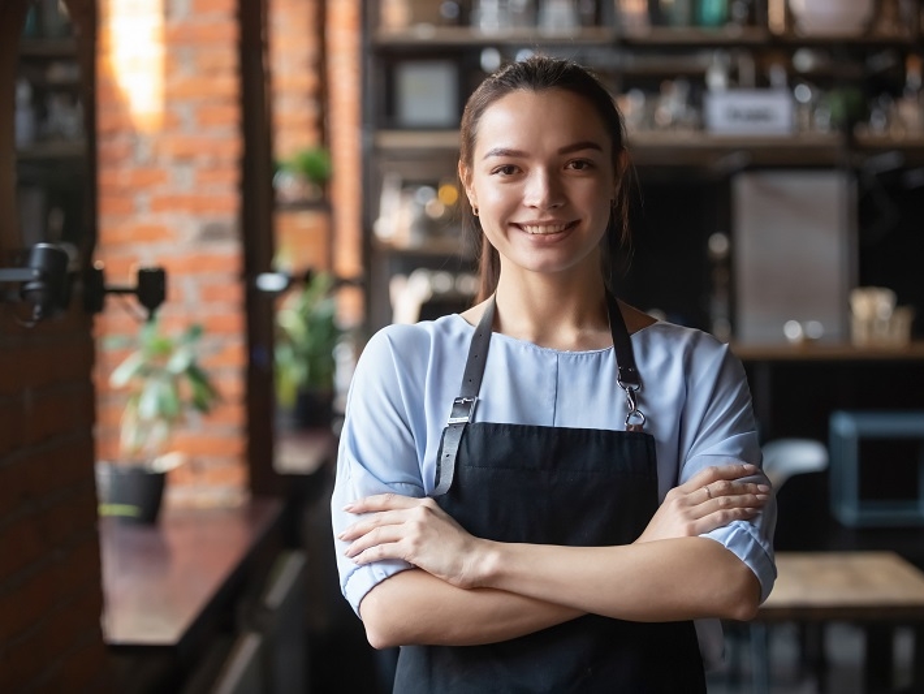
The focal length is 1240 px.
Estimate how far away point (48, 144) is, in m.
1.768
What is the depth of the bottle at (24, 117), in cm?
164.6
